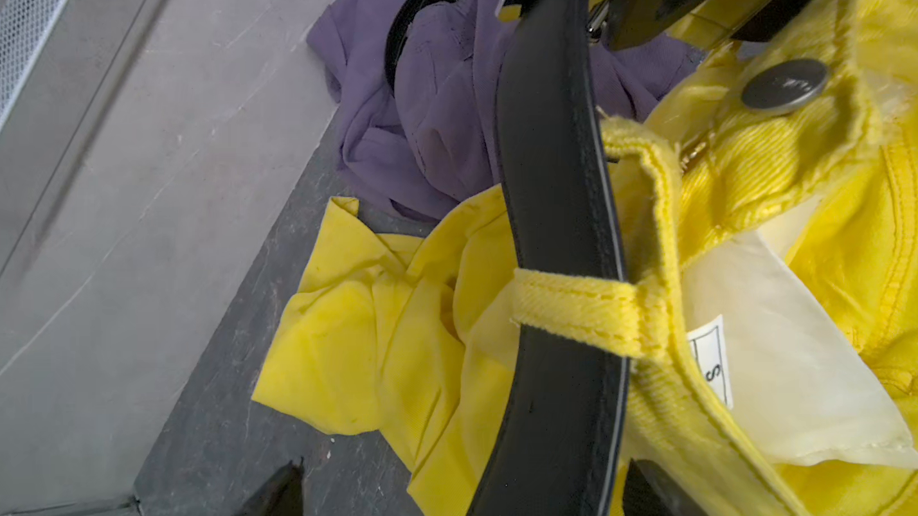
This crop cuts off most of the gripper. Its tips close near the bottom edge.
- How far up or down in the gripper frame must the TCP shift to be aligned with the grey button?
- In tool coordinates, the vertical delta from the gripper's pointing axis to the grey button is 7.4 centimetres up.
